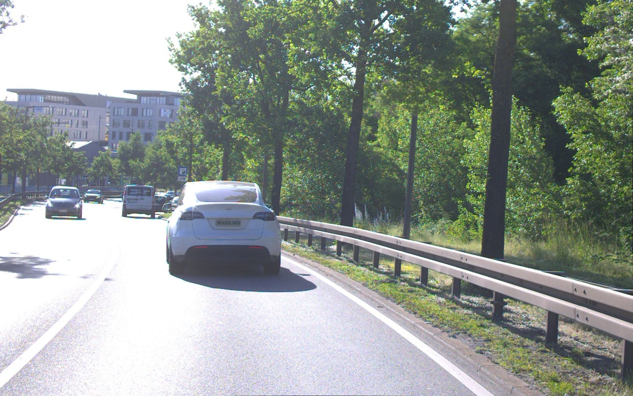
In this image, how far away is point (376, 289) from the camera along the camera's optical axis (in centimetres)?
1613

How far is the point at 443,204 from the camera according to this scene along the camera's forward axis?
1718 inches

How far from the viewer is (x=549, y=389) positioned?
8.09 meters

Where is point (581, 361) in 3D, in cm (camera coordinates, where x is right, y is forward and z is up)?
(224, 949, -140)

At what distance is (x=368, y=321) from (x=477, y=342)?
232 centimetres

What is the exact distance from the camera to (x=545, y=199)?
29.7 m

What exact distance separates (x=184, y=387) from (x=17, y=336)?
134 inches

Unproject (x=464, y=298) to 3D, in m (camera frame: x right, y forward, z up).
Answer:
(1.90, 14.30, -1.32)

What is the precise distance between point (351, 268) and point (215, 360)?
34.4 feet

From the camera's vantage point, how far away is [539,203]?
103 feet

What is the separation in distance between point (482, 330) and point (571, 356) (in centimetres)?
172

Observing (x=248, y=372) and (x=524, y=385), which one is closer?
(x=524, y=385)

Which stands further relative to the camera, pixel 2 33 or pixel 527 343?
pixel 2 33

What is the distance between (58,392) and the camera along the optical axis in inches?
327

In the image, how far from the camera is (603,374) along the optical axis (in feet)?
28.8

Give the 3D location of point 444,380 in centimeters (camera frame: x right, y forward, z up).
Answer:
(103, 895, -147)

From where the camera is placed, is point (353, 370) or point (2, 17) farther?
point (2, 17)

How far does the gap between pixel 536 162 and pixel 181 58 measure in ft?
76.2

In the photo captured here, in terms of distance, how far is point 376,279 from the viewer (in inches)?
696

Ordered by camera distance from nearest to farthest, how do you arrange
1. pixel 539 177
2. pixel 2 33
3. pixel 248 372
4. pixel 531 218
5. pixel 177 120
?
pixel 248 372 → pixel 539 177 → pixel 531 218 → pixel 2 33 → pixel 177 120

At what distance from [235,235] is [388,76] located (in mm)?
10540

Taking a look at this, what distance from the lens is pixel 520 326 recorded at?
1179cm

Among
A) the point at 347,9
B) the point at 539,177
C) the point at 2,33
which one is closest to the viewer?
the point at 347,9
